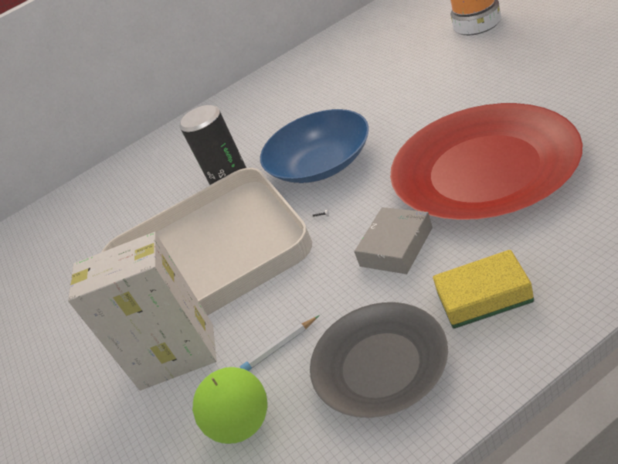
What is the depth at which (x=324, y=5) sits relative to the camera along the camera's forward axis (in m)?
1.38

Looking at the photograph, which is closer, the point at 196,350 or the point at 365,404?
the point at 365,404

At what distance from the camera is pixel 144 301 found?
28.35 inches

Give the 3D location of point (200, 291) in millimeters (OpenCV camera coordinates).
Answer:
(-145, 80, 896)

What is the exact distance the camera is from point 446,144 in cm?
95.8

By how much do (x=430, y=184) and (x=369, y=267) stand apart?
160 mm

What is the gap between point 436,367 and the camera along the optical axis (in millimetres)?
670

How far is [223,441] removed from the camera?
0.67m

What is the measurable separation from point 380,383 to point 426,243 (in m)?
0.21

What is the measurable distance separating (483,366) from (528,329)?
0.06 metres

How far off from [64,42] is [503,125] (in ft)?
2.45

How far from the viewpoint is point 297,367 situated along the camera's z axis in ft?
2.46

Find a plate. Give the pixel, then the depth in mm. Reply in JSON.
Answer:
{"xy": [378, 359], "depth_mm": 716}

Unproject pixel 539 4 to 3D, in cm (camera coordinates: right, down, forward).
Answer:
(40.9, -40.3, 119.1)

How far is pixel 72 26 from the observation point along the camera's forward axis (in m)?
1.15

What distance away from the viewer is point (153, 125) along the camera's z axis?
4.274 feet

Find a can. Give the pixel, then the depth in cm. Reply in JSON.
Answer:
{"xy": [211, 142], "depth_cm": 100.9}

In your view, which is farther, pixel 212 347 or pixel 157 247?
pixel 212 347
